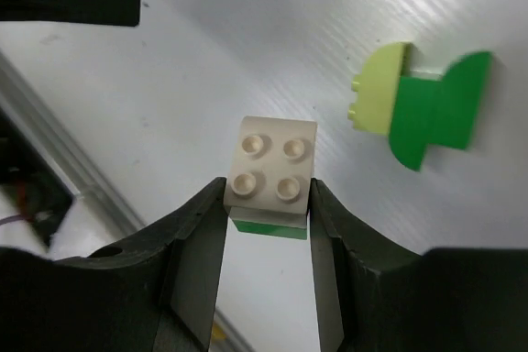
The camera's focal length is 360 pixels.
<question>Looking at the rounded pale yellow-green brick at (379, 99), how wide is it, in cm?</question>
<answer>2.3 centimeters</answer>
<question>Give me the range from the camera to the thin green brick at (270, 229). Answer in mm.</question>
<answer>145 millimeters</answer>
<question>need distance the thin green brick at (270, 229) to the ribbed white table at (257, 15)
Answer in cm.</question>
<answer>14.5 centimeters</answer>
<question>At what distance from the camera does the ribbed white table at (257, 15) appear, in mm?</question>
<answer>231 millimeters</answer>
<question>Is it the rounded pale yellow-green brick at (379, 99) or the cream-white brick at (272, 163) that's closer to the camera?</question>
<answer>The cream-white brick</answer>
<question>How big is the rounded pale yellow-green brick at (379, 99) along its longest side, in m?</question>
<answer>0.044 meters</answer>
